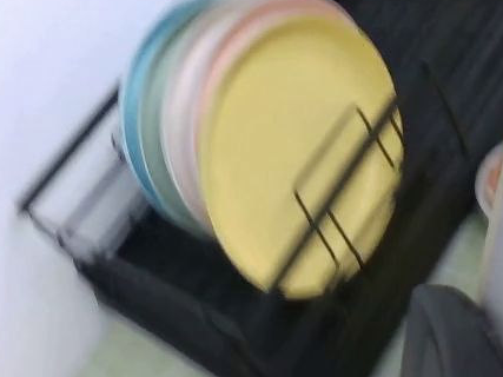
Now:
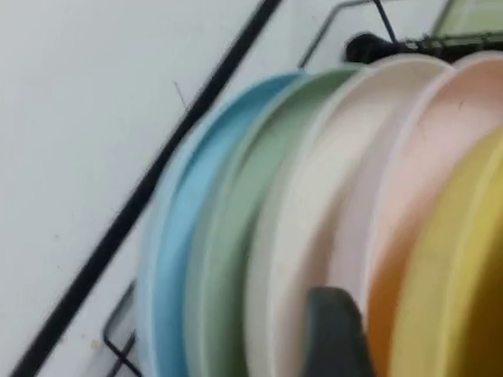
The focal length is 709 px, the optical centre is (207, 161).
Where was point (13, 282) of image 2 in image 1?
[56, 111]
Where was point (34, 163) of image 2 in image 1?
[71, 41]
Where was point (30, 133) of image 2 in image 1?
[69, 23]
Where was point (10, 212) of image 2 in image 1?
[55, 69]
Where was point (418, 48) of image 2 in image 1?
out of view
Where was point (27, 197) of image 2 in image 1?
[66, 61]
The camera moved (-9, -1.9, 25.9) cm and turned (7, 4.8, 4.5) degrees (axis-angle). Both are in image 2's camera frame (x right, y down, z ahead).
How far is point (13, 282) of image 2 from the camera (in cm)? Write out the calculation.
Same point in image 1: (56, 111)
Lens distortion: small
Without the rotation = (56, 111) rotated by (-7, -4.8, -4.5) degrees = (-7, 212)
Shift in y = 212 − 282 = -70 px
Pixels from centre = 212 − 161 = 51 px
Depth = (focal length × move down − pixels from centre × move ahead) ÷ shift = (709 × (-1.9) − 51 × 25.9) ÷ (-70) = (-1347.1 − 1320.9) ÷ (-70) = -2668 ÷ (-70) = 38.1 cm
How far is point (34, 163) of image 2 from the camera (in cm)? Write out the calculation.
Same point in image 1: (71, 41)
Lens distortion: small
Without the rotation = (71, 41) rotated by (-7, -4.8, -4.5) degrees = (5, 141)
Shift in x = 5 − 34 = -29 px
Pixels from centre = 5 − 207 = -202 px
Depth = (focal length × move right − pixels from centre × move ahead) ÷ shift = (709 × (-9) − (-202) × 25.9) ÷ (-29) = (-6381 − (-5231.8)) ÷ (-29) = -1149.2 ÷ (-29) = 39.6 cm
